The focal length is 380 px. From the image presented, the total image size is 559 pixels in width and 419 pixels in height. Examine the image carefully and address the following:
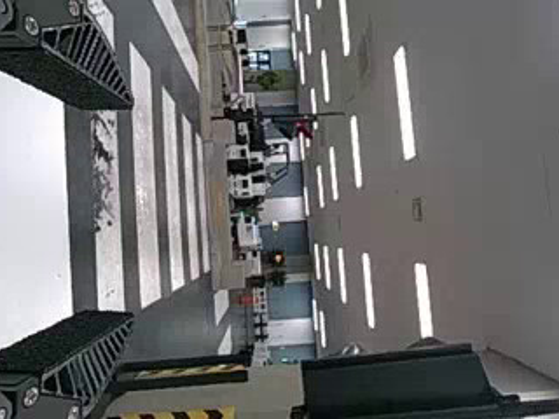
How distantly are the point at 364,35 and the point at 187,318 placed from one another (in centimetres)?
476.1

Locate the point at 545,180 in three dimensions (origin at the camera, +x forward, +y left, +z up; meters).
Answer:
(2.232, -1.554, 0.169)

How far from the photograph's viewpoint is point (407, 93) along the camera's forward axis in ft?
13.852

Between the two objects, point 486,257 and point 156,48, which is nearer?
point 486,257

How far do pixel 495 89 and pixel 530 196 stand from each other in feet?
2.635

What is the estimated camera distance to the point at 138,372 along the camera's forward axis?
9.155 feet

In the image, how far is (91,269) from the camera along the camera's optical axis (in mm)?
2237

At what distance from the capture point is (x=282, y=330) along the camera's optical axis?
41.477 feet

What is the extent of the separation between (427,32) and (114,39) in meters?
2.825

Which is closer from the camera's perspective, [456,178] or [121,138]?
[121,138]

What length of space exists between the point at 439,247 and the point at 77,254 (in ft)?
10.330

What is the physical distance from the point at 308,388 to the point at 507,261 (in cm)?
191.1

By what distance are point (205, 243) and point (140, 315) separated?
3051 mm

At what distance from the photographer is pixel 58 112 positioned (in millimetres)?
623

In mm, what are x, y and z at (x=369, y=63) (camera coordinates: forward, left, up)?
(5621, -1326, 2162)

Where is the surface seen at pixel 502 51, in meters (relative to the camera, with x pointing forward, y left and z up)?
(2.550, -1.491, 1.061)

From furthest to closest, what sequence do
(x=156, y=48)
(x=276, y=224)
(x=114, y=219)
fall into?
(x=276, y=224) → (x=156, y=48) → (x=114, y=219)

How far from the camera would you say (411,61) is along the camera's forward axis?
4.072 m

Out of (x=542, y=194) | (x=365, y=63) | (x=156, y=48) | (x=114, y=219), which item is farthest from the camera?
(x=365, y=63)

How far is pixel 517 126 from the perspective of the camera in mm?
2444

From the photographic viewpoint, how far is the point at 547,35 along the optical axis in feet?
7.009

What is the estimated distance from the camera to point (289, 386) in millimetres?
2476

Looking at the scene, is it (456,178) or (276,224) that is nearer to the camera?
(456,178)
